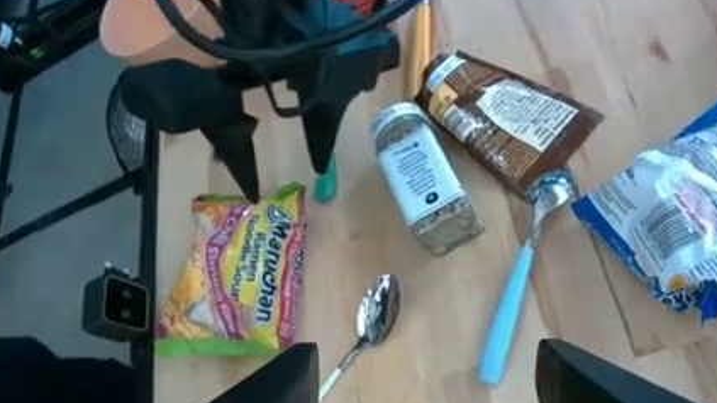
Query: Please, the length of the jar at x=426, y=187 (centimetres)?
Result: 11.3 cm
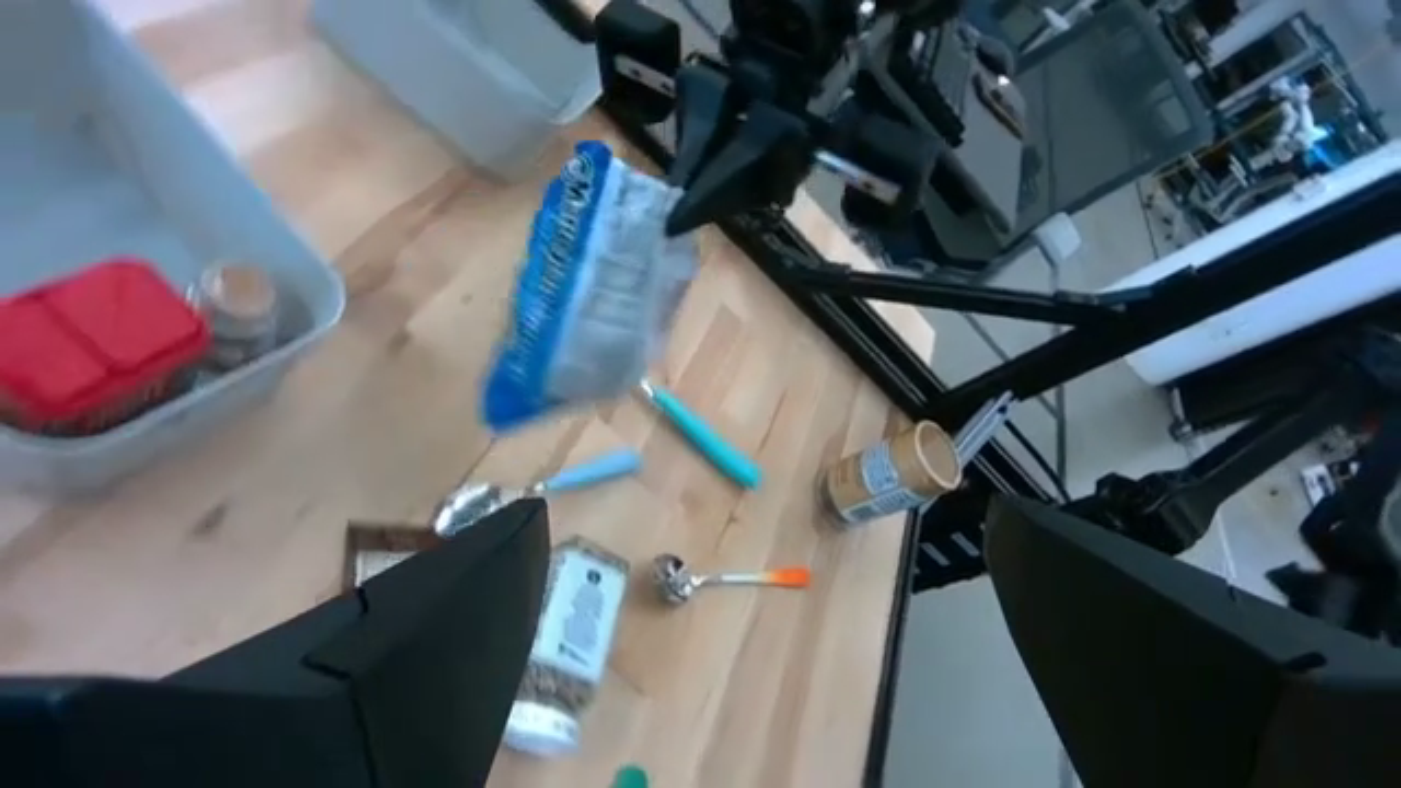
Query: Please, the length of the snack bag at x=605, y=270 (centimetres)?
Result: 11.1 cm
